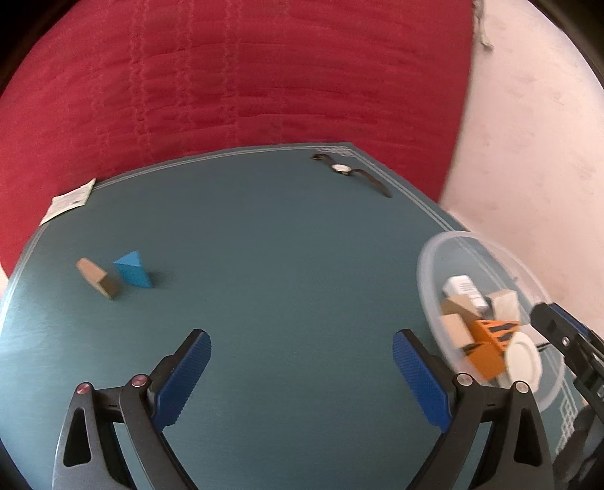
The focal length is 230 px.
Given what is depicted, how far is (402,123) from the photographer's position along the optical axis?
0.535m

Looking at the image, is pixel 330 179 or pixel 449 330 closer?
pixel 449 330

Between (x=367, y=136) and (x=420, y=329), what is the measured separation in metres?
0.542

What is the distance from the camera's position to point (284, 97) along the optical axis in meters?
0.412

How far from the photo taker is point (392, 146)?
1.899ft

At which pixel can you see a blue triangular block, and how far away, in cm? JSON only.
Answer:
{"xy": [134, 270], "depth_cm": 17.0}

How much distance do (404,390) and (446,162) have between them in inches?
34.14

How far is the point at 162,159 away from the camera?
40.1 cm

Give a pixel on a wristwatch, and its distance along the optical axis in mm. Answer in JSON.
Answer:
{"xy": [345, 170], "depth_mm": 383}

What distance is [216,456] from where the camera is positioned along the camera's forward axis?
0.102m

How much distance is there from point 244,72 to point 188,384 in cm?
52.2

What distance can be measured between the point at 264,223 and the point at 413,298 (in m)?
0.182

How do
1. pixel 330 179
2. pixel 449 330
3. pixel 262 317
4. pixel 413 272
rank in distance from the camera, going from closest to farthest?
1. pixel 449 330
2. pixel 262 317
3. pixel 413 272
4. pixel 330 179

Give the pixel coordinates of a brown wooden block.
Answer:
(99, 278)

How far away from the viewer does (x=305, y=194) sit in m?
0.321

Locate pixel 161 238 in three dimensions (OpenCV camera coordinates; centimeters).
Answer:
(-16.6, -3.2, 23.6)

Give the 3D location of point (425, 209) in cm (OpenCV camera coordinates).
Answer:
(19.4, -8.8, 32.8)

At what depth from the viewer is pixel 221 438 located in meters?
0.111

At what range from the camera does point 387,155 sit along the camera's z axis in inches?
23.43

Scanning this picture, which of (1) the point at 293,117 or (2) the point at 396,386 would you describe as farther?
(1) the point at 293,117
